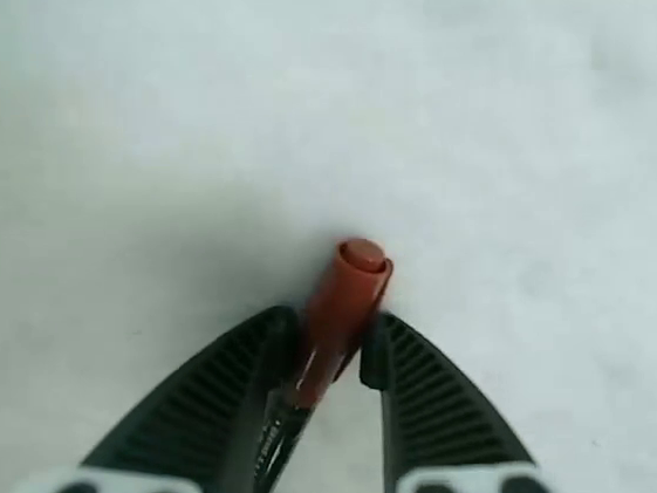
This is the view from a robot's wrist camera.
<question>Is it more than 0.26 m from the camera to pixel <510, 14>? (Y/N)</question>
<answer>N.</answer>
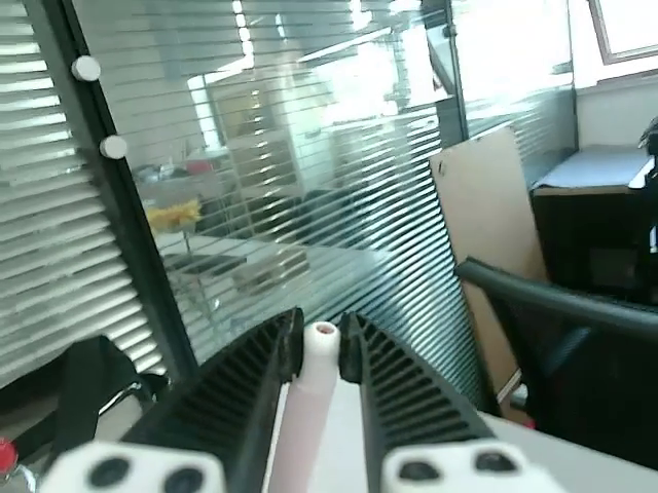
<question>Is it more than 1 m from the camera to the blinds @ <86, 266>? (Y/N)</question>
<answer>N.</answer>
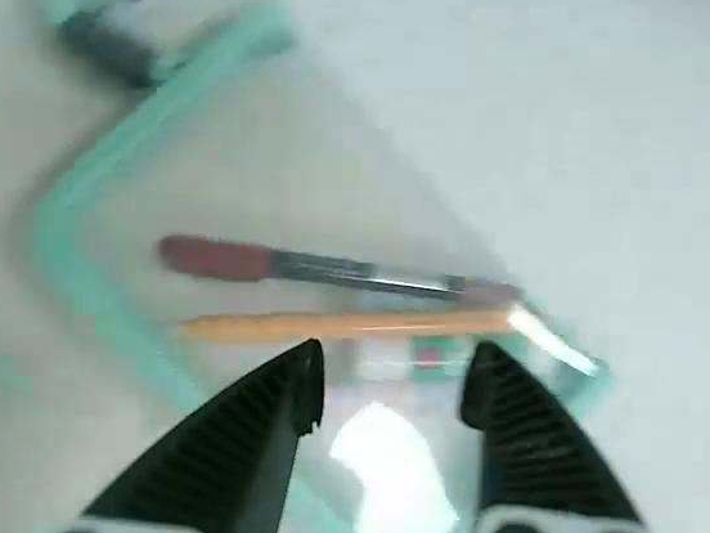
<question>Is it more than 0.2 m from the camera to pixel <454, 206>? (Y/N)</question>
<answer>Y.</answer>
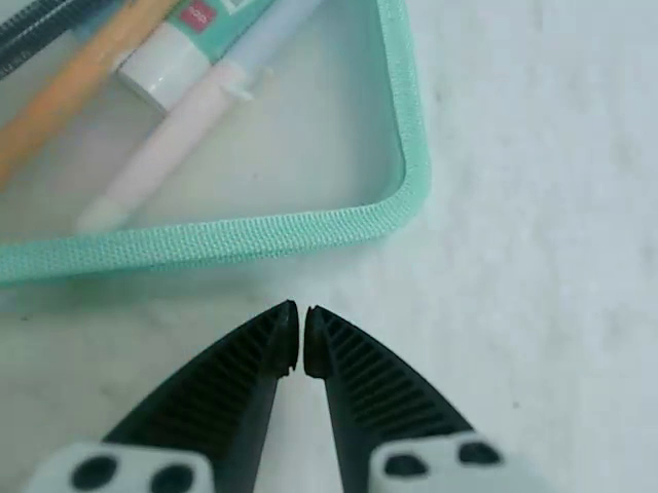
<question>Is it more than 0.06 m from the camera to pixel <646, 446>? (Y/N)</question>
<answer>Y.</answer>
